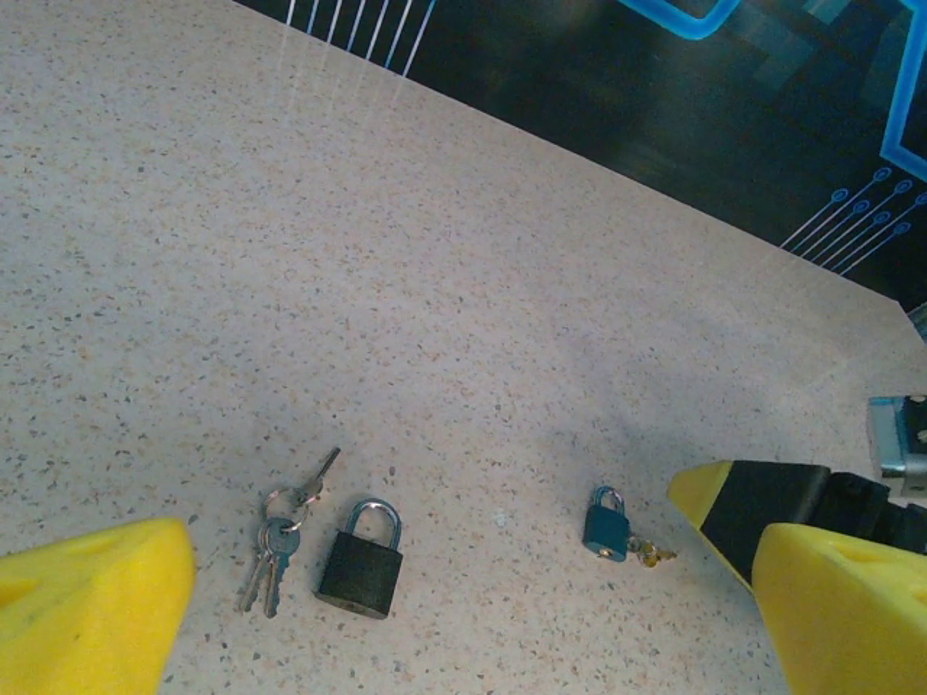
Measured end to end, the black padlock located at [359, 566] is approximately 0.05 meters.
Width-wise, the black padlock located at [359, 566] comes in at 0.03 meters.
